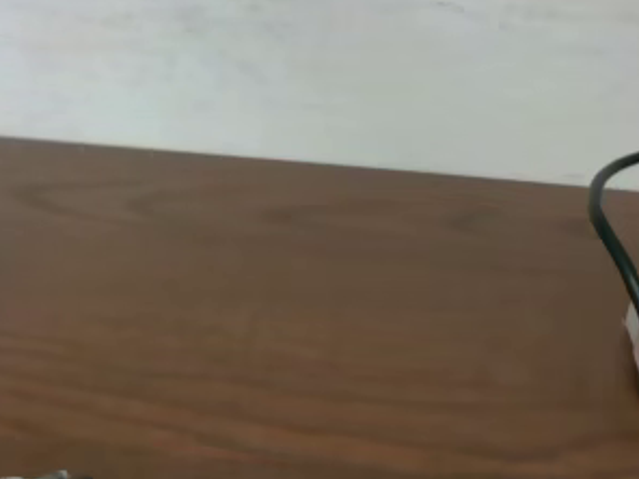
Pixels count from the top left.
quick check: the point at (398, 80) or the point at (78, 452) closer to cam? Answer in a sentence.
The closer one is the point at (78, 452).

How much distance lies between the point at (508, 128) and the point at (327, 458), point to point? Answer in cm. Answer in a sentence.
It comes to 37 cm.

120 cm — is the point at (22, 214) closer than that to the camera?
Yes

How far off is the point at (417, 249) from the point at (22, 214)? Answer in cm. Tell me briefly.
Roughly 29 cm.

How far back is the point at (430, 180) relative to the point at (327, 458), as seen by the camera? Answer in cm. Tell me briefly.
Something like 28 cm.

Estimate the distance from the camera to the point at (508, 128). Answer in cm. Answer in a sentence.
It's roughly 59 cm from the lens.

